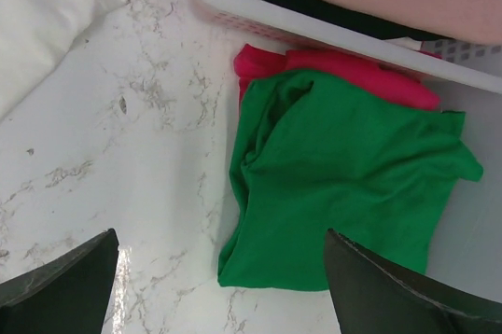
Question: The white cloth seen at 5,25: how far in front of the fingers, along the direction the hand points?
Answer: Roughly 19.1 cm.

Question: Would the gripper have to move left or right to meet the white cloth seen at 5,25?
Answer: The white cloth seen at 5,25? left.

